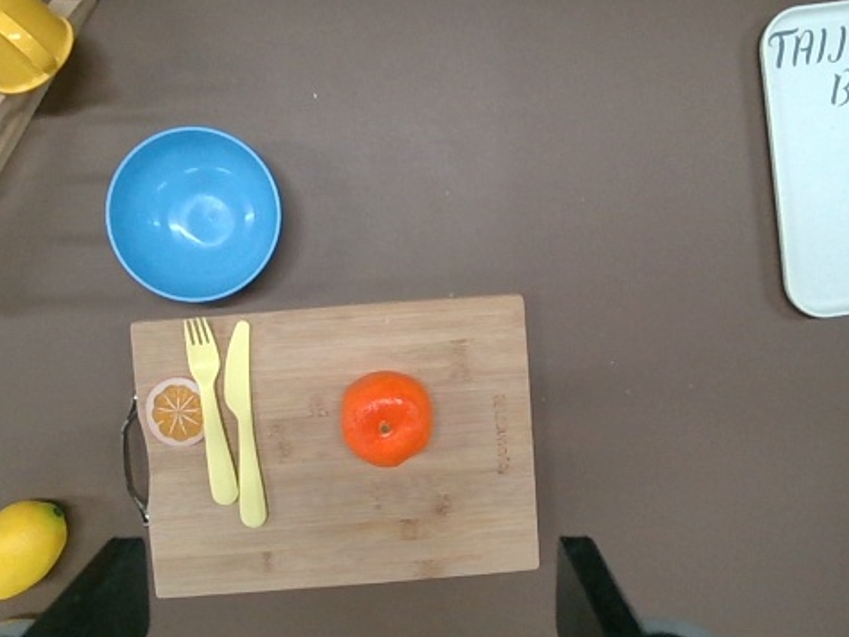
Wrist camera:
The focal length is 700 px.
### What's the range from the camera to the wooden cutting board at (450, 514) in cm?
58.8 cm

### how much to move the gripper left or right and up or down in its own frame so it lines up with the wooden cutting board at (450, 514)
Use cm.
5.4 cm right, then 16.5 cm down

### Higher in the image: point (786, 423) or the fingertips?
point (786, 423)

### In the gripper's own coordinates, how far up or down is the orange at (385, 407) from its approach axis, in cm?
5.7 cm down

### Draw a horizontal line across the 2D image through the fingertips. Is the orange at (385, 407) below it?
no

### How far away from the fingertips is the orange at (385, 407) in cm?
36.1 cm

